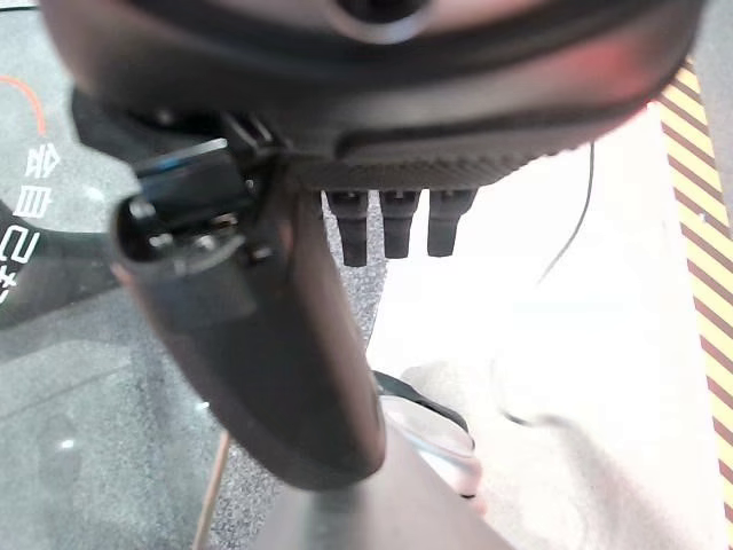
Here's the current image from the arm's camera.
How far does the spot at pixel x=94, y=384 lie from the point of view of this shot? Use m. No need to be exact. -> 0.64m
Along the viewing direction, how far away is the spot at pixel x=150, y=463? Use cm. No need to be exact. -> 60cm
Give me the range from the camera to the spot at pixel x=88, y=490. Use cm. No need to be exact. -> 60cm
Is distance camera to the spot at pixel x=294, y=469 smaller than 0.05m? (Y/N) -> N
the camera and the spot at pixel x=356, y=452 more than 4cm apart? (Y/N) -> Y
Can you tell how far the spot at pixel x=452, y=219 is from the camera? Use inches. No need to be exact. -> 5in
